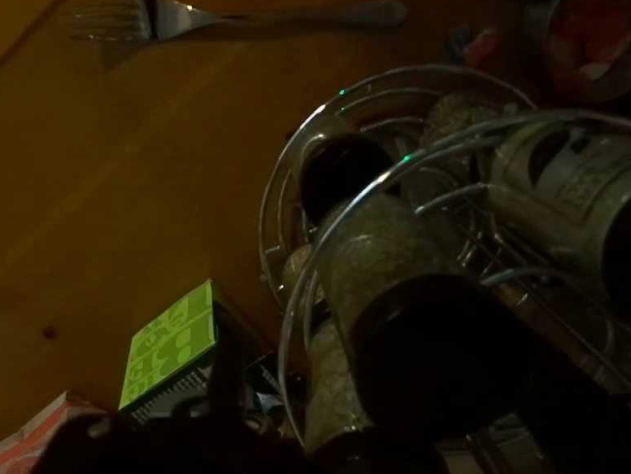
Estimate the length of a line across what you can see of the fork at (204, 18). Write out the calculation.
Actual size ≈ 18.3 cm
Opposite edges: (68, 18), (404, 18)
Size in the image = 404 − 68 = 336 px
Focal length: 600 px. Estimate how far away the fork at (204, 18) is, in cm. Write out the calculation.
Depth = focal length × actual size / size in the image = 600 × 18.3 / 336 = 32.7 cm
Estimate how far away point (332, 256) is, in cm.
20.0
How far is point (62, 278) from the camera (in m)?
0.388
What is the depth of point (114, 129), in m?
0.348
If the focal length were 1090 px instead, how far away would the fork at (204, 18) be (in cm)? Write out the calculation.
Depth = focal length × actual size / size in the image = 1090 × 18.3 / 336 = 59.4 cm
